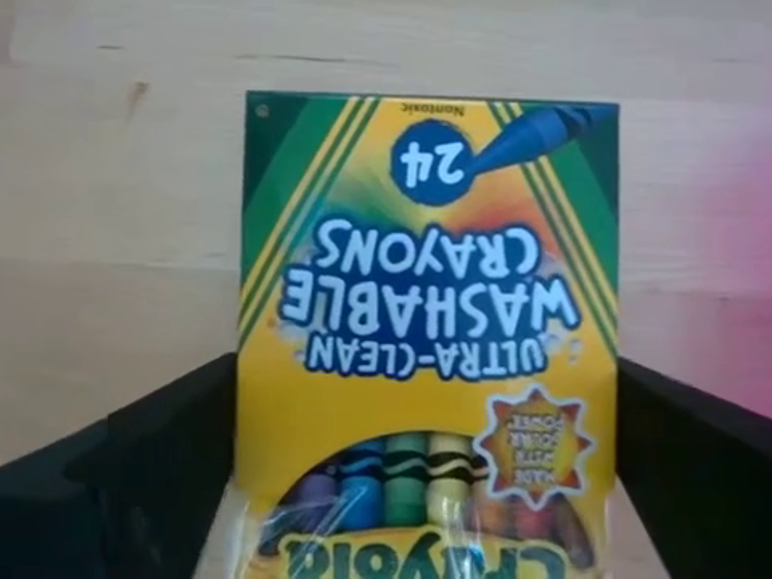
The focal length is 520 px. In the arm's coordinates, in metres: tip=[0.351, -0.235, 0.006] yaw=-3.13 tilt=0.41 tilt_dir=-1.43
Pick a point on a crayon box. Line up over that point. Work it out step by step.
Crayon box: at (425, 322)
Spot straight below the gripper: (423, 378)
Error right in the image ≈ -0.001 m
Error up in the image ≈ 0.012 m
Image right, in the arm's axes = (cos(yaw), sin(yaw)) = (cos(-3.13), sin(-3.13)) = (-1.000, -0.012)
Image up, in the arm's axes = (-sin(yaw), cos(yaw)) = (0.012, -1.000)
Move = error right × image right + error up × image up = -0.001 × (-1.000, -0.012) + 0.012 × (0.012, -1.000) = (0.001, -0.012) m
New position = tip + move = (0.351, -0.235) + (0.001, -0.012) = (0.352, -0.247) m
Distance to move = √(0.001² + (-0.012)²) = 0.012 m
Lined up before moving (within 0.02 m)? 0.012 < 0.02, so yes
